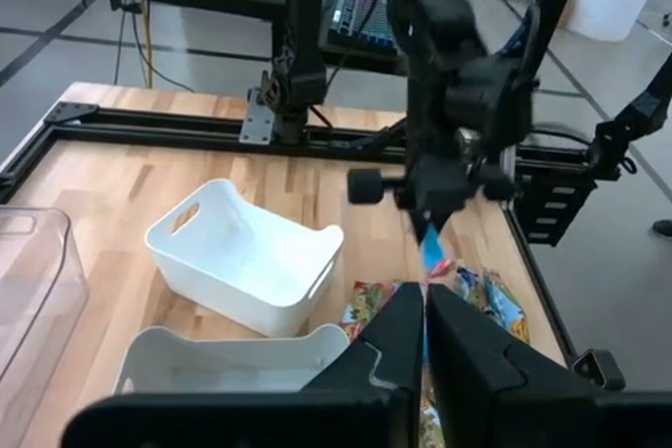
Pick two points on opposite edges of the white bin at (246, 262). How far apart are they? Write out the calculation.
True span ≈ 13.1 cm
Edge pixels: (215, 310), (258, 208)
Apparent span = √((258 - 215)² + (310 - 208)²) = 111 px
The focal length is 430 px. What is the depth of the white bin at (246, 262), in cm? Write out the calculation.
Distance = focal length · true span / apparent span = 430 · 13.1 / 111 = 50.7 cm
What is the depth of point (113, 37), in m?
2.646
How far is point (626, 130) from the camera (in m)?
0.761
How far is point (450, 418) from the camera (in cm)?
8.1
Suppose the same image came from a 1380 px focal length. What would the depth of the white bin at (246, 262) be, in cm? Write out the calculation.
Distance = focal length · true span / apparent span = 1380 · 13.1 / 111 = 162.9 cm
